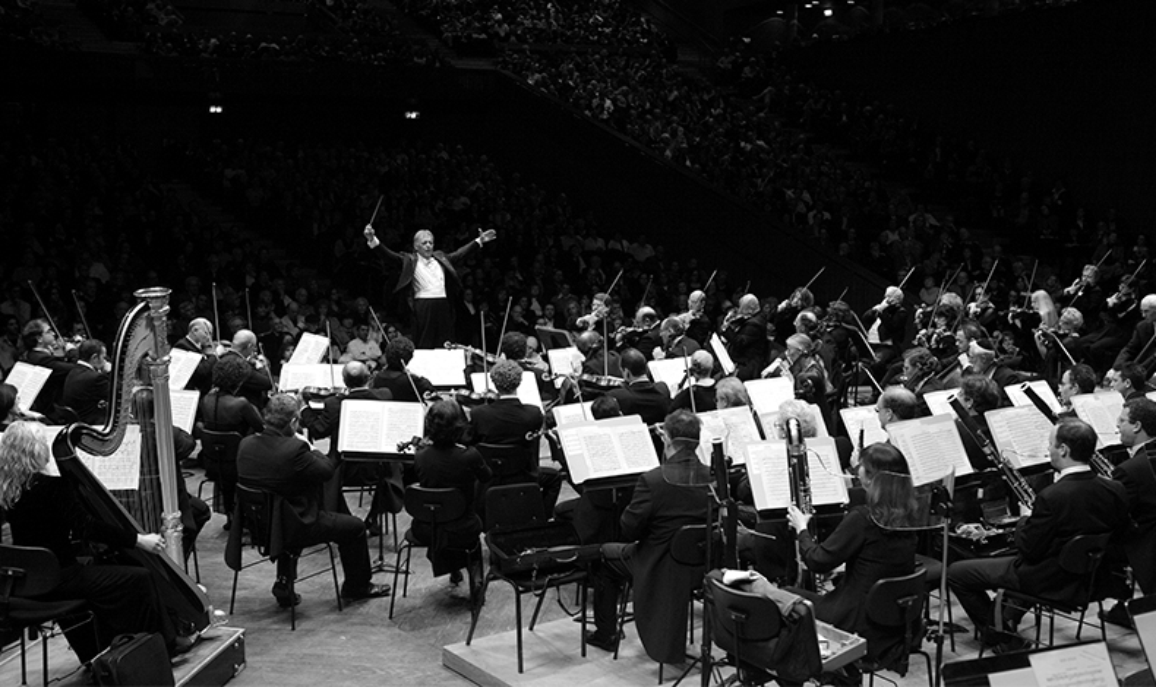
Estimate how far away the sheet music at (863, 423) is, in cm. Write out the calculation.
Edge pixels: (856, 406), (871, 444)
Actual size ≈ 25.4 cm
Size in the image = √((871 - 856)² + (444 - 406)²) = 41 px
Focal length ≈ 1190 px
Distance from the camera = focal length · actual size / size in the image = 1190 · 25.4 / 41 = 737.2 cm
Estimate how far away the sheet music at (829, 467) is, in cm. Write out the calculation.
Edge pixels: (822, 436), (831, 505)
Actual size ≈ 37.0 cm
Size in the image = √((831 - 822)² + (505 - 436)²) = 70 px
Distance from the camera = focal length · actual size / size in the image = 1190 · 37.0 / 70 = 629.0 cm
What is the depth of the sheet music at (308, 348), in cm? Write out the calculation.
Edge pixels: (287, 363), (330, 339)
Actual size ≈ 38.4 cm
Size in the image = √((330 - 287)² + (363 - 339)²) = 49 px
Distance from the camera = focal length · actual size / size in the image = 1190 · 38.4 / 49 = 932.6 cm
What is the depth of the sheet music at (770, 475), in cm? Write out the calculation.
Edge pixels: (764, 440), (772, 509)
Actual size ≈ 35.2 cm
Size in the image = √((772 - 764)² + (509 - 440)²) = 69 px
Distance from the camera = focal length · actual size / size in the image = 1190 · 35.2 / 69 = 607.1 cm
